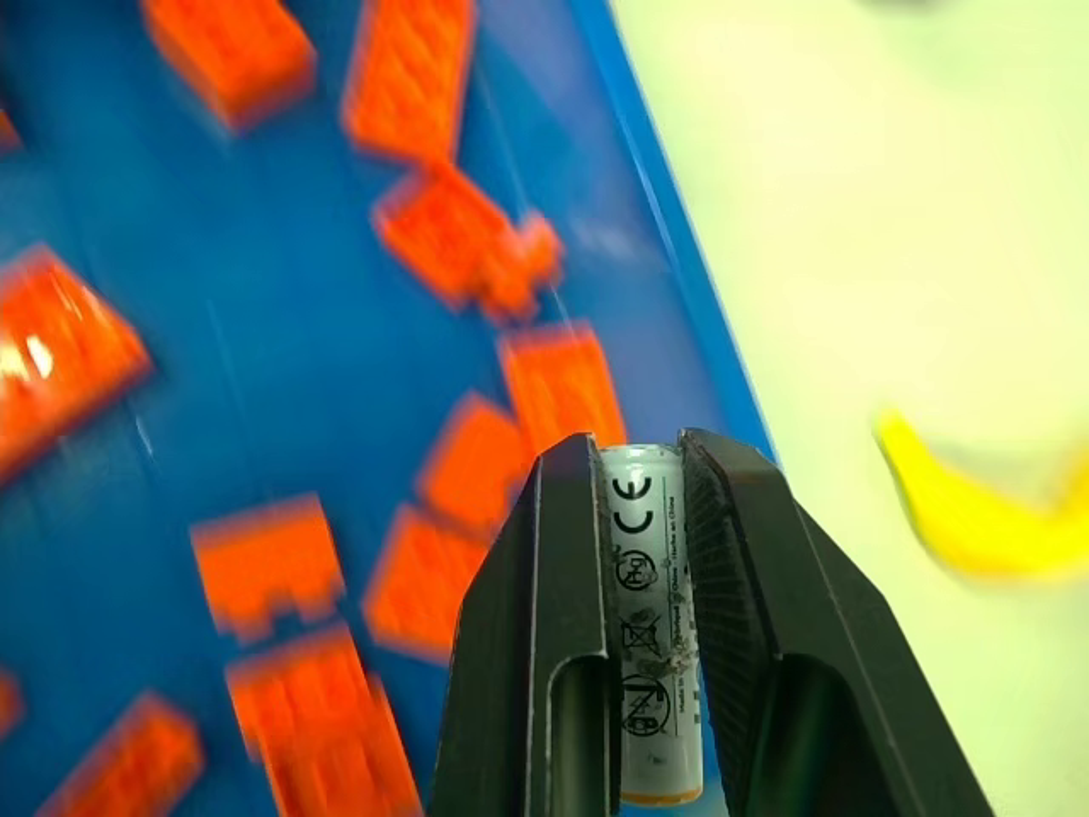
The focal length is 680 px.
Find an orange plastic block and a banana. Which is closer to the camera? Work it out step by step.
Orange plastic block: pixel (266, 560), depth ≈ 16.6 cm
Banana: pixel (970, 523), depth ≈ 25.1 cm
Depths: 16.6 < 25.1
Answer: orange plastic block
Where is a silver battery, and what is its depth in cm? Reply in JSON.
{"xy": [659, 722], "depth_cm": 8.7}
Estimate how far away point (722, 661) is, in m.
0.069
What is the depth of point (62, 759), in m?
0.144
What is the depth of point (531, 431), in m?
0.194
